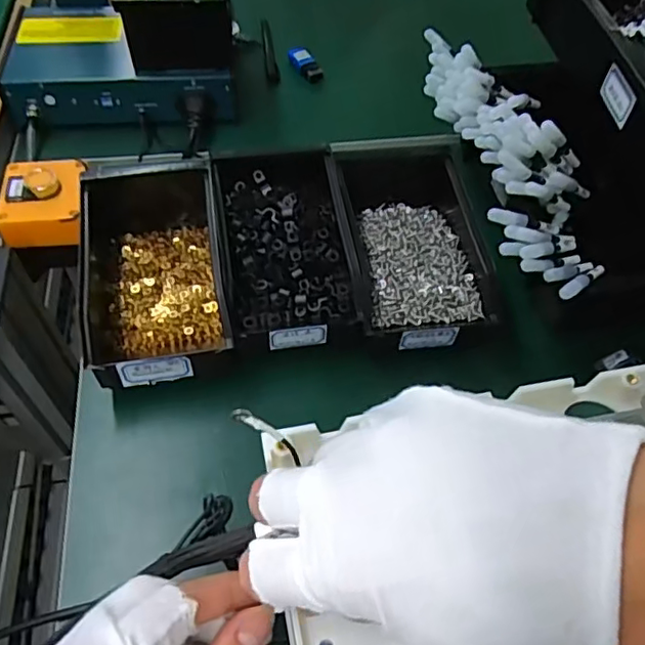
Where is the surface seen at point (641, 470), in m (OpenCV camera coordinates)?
(0.089, 0.041, 0.166)

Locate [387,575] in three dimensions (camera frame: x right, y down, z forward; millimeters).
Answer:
(19, 72, 171)

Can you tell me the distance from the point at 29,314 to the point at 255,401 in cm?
21.7

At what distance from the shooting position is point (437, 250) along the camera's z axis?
1.622 ft

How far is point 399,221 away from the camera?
521 mm

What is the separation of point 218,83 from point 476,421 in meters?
0.529

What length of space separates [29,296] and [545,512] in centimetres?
47.6

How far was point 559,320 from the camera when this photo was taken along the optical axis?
0.503 meters

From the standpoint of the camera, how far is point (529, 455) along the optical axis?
0.178 m

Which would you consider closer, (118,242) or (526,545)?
(526,545)

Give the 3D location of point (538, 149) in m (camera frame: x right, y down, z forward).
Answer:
(0.153, -0.123, 0.426)

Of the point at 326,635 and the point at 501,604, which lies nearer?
the point at 501,604

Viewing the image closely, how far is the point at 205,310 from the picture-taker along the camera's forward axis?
48.6 centimetres

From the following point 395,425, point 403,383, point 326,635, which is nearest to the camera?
point 395,425

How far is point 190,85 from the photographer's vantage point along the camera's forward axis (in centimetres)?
61.0

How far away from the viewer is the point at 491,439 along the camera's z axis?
0.605ft

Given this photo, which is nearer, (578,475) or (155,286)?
(578,475)

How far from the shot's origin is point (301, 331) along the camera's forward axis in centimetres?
44.7

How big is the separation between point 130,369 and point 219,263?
0.098m

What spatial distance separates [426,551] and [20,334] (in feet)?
1.381

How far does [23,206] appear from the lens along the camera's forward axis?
1.690 feet

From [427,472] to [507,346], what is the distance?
35.2cm

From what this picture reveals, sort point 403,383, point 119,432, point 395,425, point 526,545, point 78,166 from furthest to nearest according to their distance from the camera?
point 78,166 → point 403,383 → point 119,432 → point 395,425 → point 526,545
